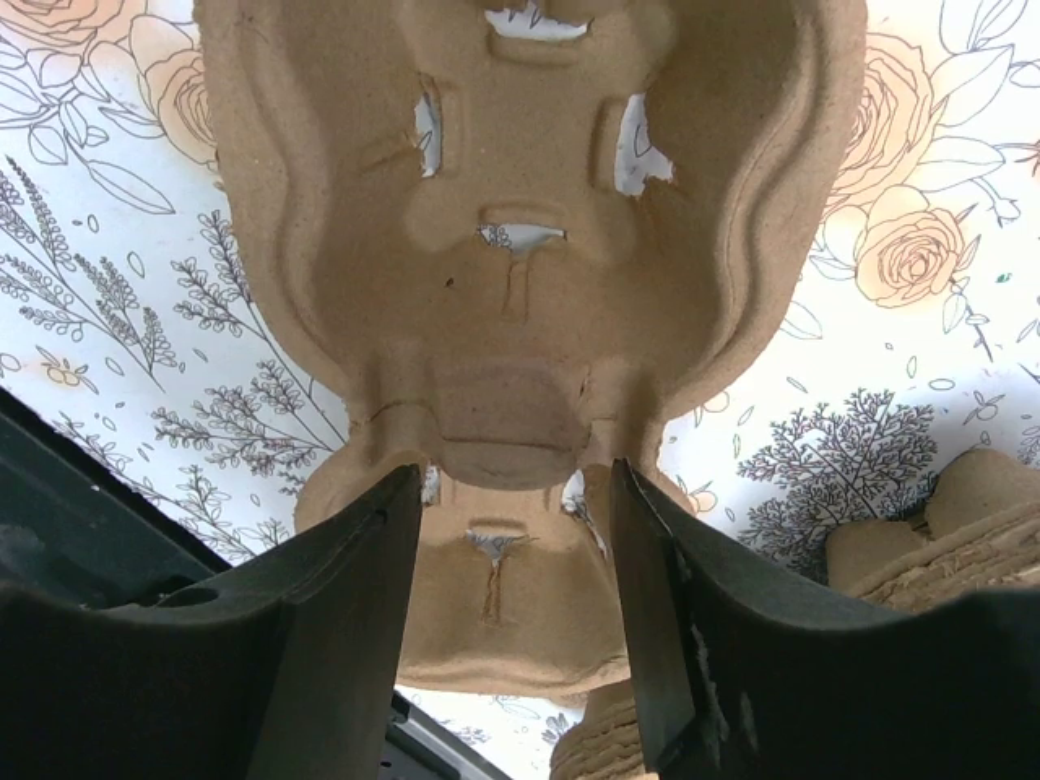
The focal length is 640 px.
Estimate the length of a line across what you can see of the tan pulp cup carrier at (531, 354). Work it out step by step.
Actual size ~ 17.5 cm
Edges: (531, 39), (531, 693)
Size in pixels = 693 - 39 = 654 px
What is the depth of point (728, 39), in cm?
11.3
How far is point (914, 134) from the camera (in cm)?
14.4
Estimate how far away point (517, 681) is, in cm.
19.2
